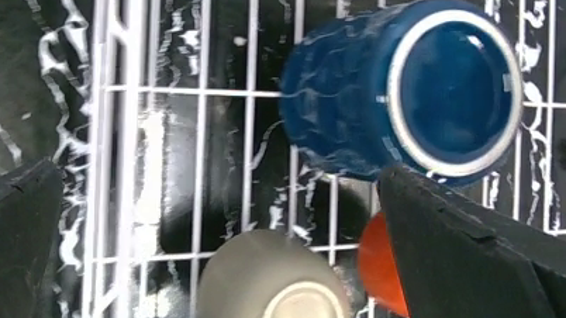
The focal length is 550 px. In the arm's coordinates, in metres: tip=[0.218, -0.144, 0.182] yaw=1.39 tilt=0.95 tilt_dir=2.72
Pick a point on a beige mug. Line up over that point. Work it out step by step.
Beige mug: pixel (273, 304)
Going straight down, the gripper lands at: (127, 150)
Offset right in the picture ≈ 0.048 m
Offset up in the picture ≈ -0.062 m
Picture right, in the arm's axes = (cos(yaw), sin(yaw)) = (cos(1.39), sin(1.39)) = (0.180, 0.984)
Picture up, in the arm's axes = (-sin(yaw), cos(yaw)) = (-0.984, 0.180)
Move = offset right * picture right + offset up * picture up = 0.048 * (0.180, 0.984) + (-0.062) * (-0.984, 0.180) = (0.070, 0.036) m
Target = tip + move = (0.218, -0.144) + (0.070, 0.036) = (0.288, -0.108) m
Length of the move = sqrt(0.070^2 + 0.036^2) = 0.079 m
Lined up before the move (within 0.02 m)? 0.079 >= 0.02, so no
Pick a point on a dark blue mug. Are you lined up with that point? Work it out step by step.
Dark blue mug: pixel (414, 85)
Going straight down, the gripper lands at: (127, 150)
Offset right in the picture ≈ 0.097 m
Offset up in the picture ≈ 0.032 m
Picture right, in the arm's axes = (cos(yaw), sin(yaw)) = (cos(1.39), sin(1.39)) = (0.180, 0.984)
Picture up, in the arm's axes = (-sin(yaw), cos(yaw)) = (-0.984, 0.180)
Move = offset right * picture right + offset up * picture up = 0.097 * (0.180, 0.984) + 0.032 * (-0.984, 0.180) = (-0.014, 0.101) m
Target = tip + move = (0.218, -0.144) + (-0.014, 0.101) = (0.204, -0.043) m
Length of the move = sqrt((-0.014)^2 + 0.101^2) = 0.102 m
Lined up (within 0.02 m)? 0.102 >= 0.02, so no
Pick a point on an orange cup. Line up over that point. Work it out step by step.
Orange cup: pixel (376, 268)
Going straight down, the gripper lands at: (127, 150)
Offset right in the picture ≈ 0.125 m
Offset up in the picture ≈ -0.061 m
Picture right, in the arm's axes = (cos(yaw), sin(yaw)) = (cos(1.39), sin(1.39)) = (0.180, 0.984)
Picture up, in the arm's axes = (-sin(yaw), cos(yaw)) = (-0.984, 0.180)
Move = offset right * picture right + offset up * picture up = 0.125 * (0.180, 0.984) + (-0.061) * (-0.984, 0.180) = (0.083, 0.112) m
Target = tip + move = (0.218, -0.144) + (0.083, 0.112) = (0.301, -0.032) m
Length of the move = sqrt(0.083^2 + 0.112^2) = 0.139 m
Lined up before the move (within 0.02 m)? 0.139 >= 0.02, so no
